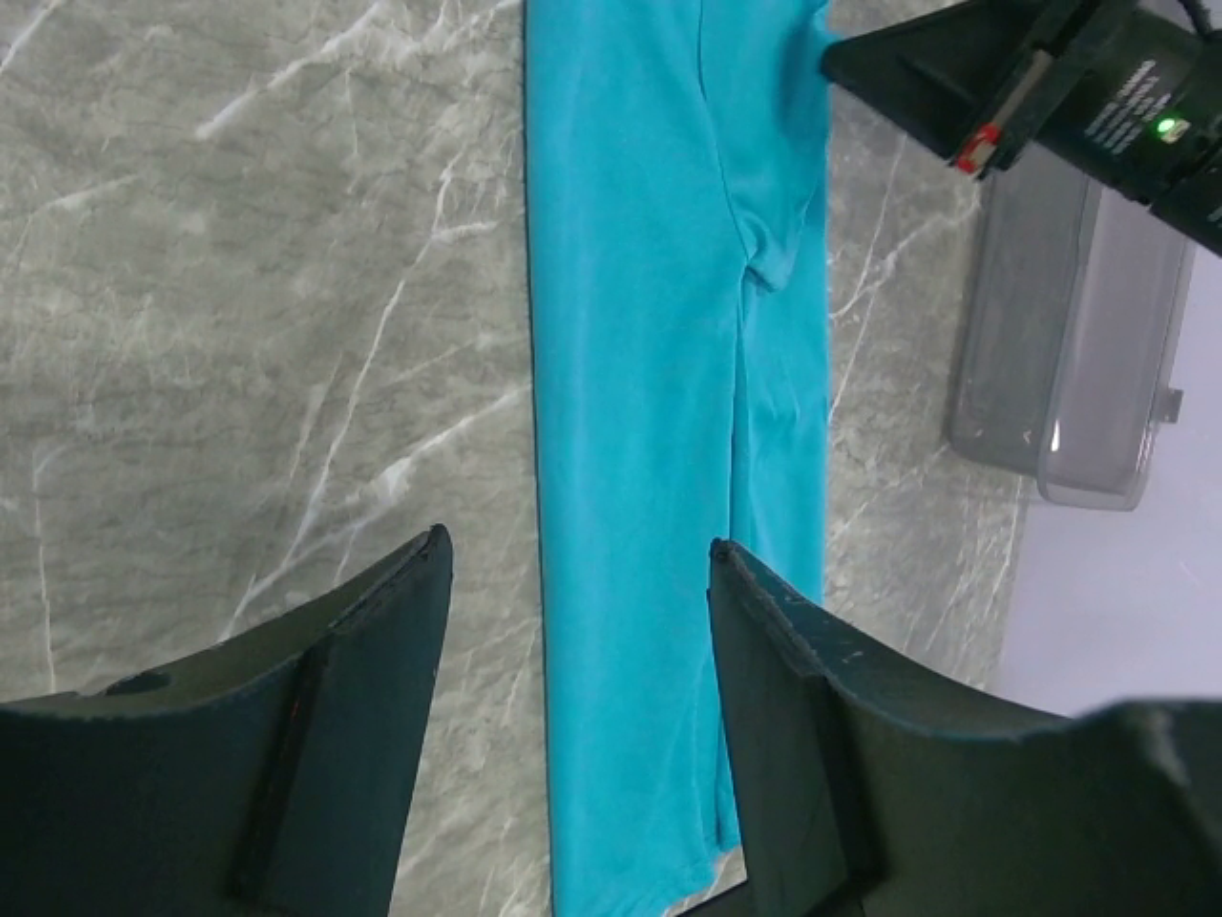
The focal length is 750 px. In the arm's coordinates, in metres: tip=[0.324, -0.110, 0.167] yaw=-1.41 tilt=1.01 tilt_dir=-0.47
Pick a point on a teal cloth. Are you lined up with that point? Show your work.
Teal cloth: pixel (676, 113)
Spot straight below the gripper: (293, 467)
Error right in the picture ≈ 0.166 m
Error up in the picture ≈ 0.149 m
Picture right, in the arm's axes = (cos(yaw), sin(yaw)) = (cos(-1.41), sin(-1.41)) = (0.160, -0.987)
Picture up, in the arm's axes = (-sin(yaw), cos(yaw)) = (0.987, 0.160)
Move = error right × picture right + error up × picture up = 0.166 × (0.160, -0.987) + 0.149 × (0.987, 0.160) = (0.174, -0.140) m
Goal = tip + move = (0.324, -0.110) + (0.174, -0.140) = (0.498, -0.250) m
Distance to move = √(0.174² + (-0.140)²) = 0.223 m
Lined up (within 0.02 m)? 0.223 ≥ 0.02, so no
